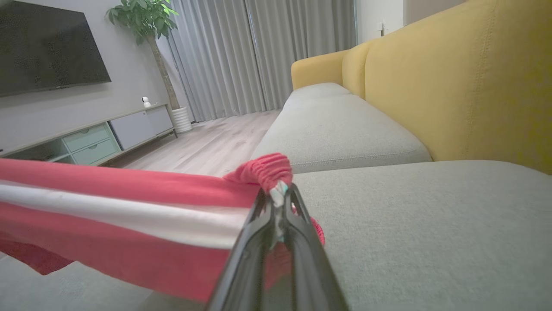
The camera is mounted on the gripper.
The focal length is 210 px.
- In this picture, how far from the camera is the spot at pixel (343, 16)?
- roughly 304 cm
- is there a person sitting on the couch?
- no, nobody is sitting on it.
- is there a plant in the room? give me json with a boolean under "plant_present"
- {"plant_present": true}
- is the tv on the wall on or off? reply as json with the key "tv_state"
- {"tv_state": "off"}
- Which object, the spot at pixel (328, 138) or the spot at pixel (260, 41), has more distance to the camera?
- the spot at pixel (260, 41)
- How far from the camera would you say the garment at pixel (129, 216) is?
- roughly 10 cm
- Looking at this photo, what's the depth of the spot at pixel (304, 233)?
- roughly 7 cm
